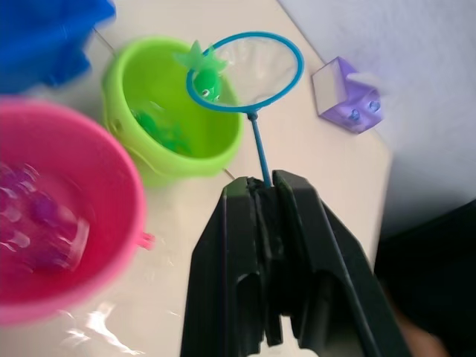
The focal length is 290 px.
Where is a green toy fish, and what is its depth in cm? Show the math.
Location: (207, 66)
Endpoints: (193, 79), (221, 60)
Apparent size = √((221 − 193)² + (79 − 60)²) = 34 px
True size ≈ 2.3 cm
Depth = focal length × true size ÷ apparent size = 290 × 2.3 ÷ 34 = 19.6 cm
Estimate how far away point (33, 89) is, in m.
0.232
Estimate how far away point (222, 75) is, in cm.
19.6
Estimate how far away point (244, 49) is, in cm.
19.9
